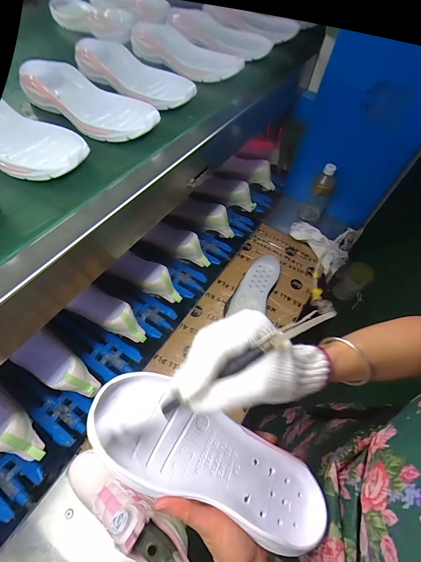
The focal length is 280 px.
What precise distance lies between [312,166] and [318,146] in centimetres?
9.1

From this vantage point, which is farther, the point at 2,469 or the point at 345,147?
the point at 345,147

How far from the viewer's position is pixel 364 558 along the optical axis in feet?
0.70

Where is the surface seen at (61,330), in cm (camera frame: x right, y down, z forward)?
(-34.8, 11.4, 65.3)

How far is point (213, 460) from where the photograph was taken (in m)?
0.28

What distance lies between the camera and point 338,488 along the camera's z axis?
308 mm

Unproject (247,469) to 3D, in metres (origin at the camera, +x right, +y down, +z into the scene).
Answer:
(0.039, 0.196, 0.291)

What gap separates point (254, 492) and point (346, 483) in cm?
10.6

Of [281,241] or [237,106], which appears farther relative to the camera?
[281,241]

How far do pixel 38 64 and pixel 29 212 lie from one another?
271 millimetres

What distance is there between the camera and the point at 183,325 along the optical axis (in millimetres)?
680

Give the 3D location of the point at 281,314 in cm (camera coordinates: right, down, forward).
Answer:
(18.1, 8.6, 71.0)

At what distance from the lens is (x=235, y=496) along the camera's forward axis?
273 millimetres

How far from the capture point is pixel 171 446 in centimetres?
27.4

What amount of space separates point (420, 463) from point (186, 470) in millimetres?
193

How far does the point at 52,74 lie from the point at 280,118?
0.52 metres

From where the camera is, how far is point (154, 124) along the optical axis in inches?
16.26

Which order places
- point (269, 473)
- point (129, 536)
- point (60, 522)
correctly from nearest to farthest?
point (269, 473) < point (129, 536) < point (60, 522)

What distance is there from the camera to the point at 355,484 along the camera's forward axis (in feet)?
0.97

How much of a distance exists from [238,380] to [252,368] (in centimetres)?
1.7

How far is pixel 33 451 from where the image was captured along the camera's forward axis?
0.52 metres

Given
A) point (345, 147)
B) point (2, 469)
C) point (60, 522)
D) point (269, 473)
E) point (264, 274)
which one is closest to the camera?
point (269, 473)

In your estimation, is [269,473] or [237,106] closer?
[269,473]
